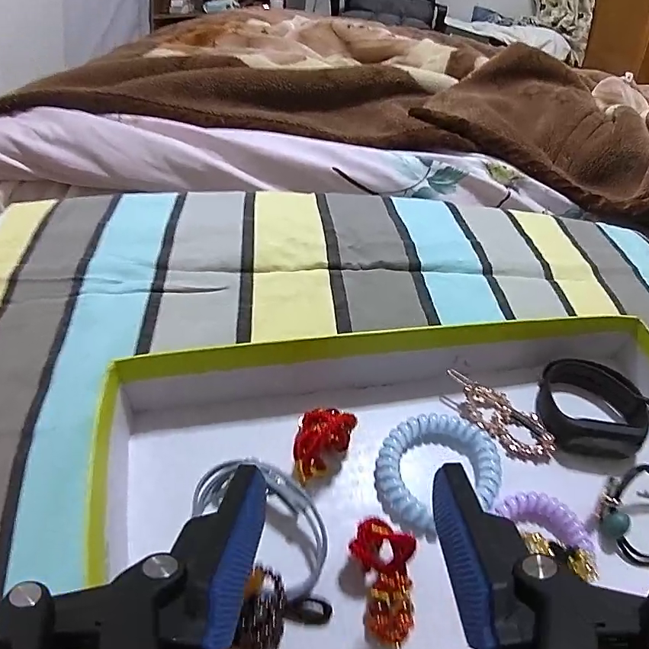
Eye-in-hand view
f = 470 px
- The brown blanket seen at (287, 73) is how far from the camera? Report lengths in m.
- Looks like 0.586 m.
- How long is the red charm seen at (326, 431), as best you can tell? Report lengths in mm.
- Best guess, 29 mm.
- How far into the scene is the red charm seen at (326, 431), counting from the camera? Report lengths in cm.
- Maybe 17.5 cm.
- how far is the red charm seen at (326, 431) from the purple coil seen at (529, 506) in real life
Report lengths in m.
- About 0.091 m.
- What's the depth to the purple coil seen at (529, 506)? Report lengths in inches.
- It's about 7.0 in away.
